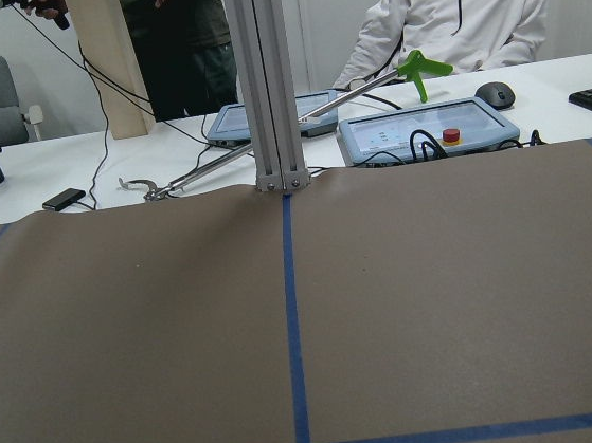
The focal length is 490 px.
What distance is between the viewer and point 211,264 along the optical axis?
525 mm

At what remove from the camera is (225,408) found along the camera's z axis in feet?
1.20

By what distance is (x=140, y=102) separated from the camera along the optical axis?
47.52 inches

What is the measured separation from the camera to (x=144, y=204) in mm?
673

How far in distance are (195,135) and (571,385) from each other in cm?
100.5

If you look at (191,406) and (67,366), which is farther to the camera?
(67,366)

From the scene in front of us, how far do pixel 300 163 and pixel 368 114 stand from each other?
1.850ft

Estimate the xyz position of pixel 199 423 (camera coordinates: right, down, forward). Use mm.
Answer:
(-70, 148, 356)

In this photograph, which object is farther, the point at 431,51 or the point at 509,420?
the point at 431,51

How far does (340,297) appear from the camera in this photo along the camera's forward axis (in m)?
0.45

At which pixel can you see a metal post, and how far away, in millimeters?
(264, 90), 573 millimeters

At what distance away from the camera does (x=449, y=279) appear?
0.45 m

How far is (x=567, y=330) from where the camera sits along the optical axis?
38.4cm

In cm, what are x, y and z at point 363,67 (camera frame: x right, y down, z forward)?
(25.0, -57.2, 180.9)

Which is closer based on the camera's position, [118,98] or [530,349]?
[530,349]

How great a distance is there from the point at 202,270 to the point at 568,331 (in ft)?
1.11

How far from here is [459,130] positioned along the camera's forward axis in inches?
33.71

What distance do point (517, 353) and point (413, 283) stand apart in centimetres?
10.9
